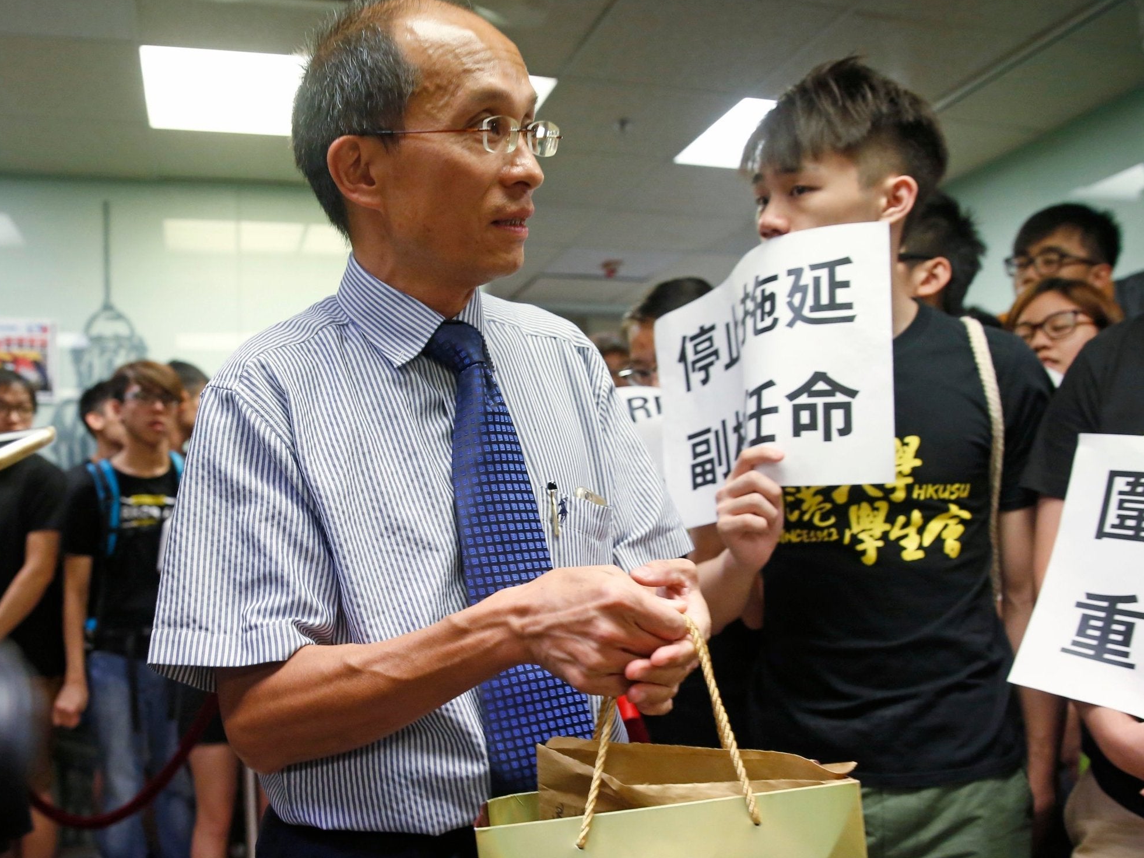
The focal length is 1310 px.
Seen from the camera, the black hkusu t-shirt @ (902, 584) lies at a depth of 1342 mm.
The length of the man's eyeglasses @ (505, 134) is about 169 mm.
The Euclidean distance from the black hkusu t-shirt @ (902, 584) to the blue patterned necktie @ (501, 557) measures 503 mm.
